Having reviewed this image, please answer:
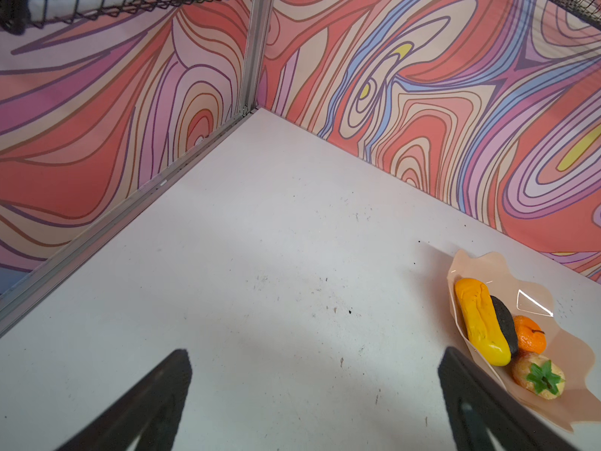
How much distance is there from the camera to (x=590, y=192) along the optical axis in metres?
0.566

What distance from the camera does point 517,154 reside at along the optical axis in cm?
56.7

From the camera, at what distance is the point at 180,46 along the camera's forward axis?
1.276ft

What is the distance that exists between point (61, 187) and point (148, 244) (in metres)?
0.112

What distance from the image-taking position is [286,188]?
19.16 inches

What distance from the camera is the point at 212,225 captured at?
0.386 meters

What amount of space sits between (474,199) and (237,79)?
0.670 m

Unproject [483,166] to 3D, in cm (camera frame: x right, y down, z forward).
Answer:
(45.3, -13.6, 60.4)

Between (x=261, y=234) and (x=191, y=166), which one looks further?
(x=191, y=166)

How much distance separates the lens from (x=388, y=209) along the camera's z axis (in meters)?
0.552

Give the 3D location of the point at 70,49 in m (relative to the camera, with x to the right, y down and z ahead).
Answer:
(-0.228, -0.164, 0.257)

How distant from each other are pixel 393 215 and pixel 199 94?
45.5cm

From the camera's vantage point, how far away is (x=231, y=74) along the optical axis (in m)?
0.569

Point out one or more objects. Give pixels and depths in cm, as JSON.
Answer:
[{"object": "peach-pink fruit bowl", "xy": [580, 375], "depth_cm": 36.5}, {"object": "yellow elongated fruit", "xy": [480, 320], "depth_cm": 36.5}, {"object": "peach", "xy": [538, 377], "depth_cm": 32.9}]

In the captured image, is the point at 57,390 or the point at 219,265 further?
the point at 219,265

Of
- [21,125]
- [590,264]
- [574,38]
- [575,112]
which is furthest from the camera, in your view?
[590,264]

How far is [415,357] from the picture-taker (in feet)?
1.169

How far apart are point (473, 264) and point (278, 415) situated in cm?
40.1
